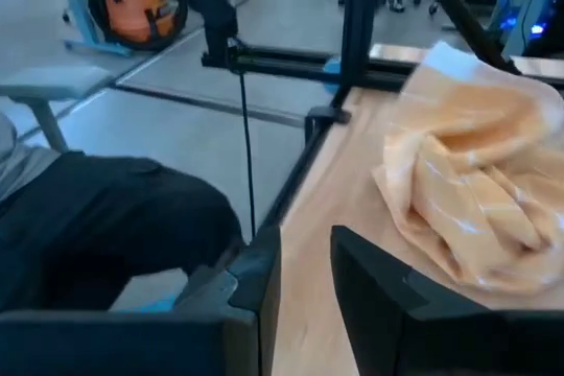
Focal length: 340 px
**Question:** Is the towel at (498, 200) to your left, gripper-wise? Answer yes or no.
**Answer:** No.

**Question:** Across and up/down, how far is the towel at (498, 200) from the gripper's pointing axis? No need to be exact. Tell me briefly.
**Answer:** The gripper should go 0.15 metres right and 0.04 metres down.

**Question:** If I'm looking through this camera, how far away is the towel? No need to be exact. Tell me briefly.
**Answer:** Depth: 0.24 metres.

